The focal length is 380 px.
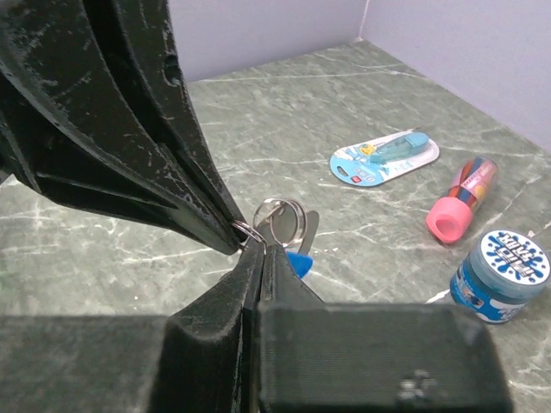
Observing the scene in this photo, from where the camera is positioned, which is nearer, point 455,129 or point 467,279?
point 467,279

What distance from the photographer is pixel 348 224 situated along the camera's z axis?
0.437m

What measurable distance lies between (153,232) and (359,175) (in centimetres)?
26.4

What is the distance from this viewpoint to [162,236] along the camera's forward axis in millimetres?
419

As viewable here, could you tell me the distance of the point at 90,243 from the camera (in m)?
0.409

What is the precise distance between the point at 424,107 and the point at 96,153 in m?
0.607

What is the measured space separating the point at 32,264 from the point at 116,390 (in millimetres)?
433

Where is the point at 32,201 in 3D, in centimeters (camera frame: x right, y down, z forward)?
(-28.7, -0.6, 44.8)

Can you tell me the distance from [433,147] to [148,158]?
0.500 metres

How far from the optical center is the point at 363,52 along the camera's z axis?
29.16 inches

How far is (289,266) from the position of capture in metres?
0.114

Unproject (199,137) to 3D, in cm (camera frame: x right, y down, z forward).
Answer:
(-2.6, -2.3, 12.9)

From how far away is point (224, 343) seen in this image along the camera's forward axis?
0.148ft

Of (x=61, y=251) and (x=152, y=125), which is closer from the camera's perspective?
(x=152, y=125)

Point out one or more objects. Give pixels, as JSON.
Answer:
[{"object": "blue key", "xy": [300, 262]}, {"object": "ring", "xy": [283, 221]}]

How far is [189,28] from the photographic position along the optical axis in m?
0.607

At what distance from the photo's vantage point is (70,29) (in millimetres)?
80

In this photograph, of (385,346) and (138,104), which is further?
(138,104)
